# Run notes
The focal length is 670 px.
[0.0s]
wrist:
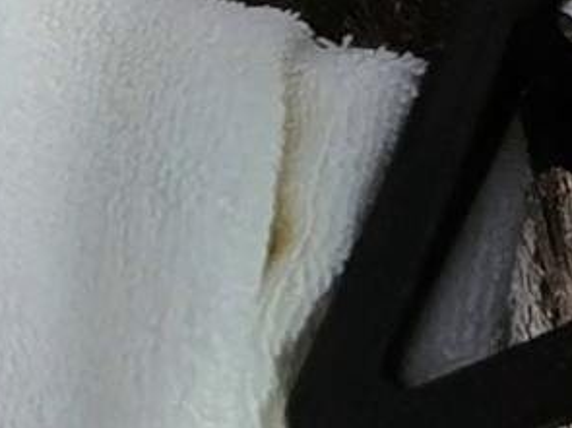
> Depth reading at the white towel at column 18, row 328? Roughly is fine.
approx. 9 cm
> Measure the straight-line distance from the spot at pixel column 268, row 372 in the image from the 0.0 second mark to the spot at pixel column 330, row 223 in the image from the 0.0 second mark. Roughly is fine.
approx. 2 cm
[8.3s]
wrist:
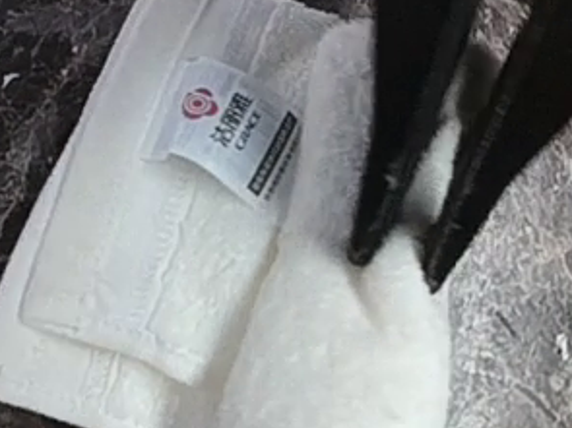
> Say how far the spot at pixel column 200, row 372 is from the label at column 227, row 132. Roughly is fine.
approx. 6 cm
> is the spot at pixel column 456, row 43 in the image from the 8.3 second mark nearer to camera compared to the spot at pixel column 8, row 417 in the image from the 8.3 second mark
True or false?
true
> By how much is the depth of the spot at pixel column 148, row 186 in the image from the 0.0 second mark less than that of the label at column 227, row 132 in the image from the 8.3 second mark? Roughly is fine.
7 cm
